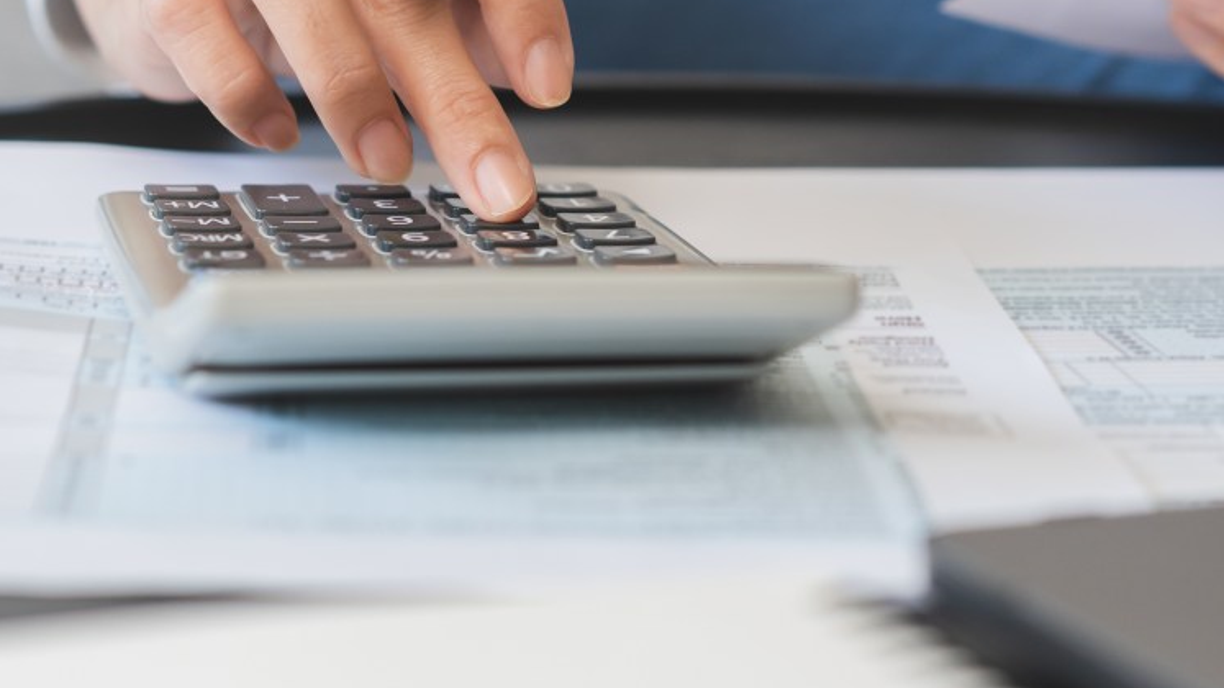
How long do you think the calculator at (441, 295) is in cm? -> 14.0
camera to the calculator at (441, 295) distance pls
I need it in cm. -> 52.6
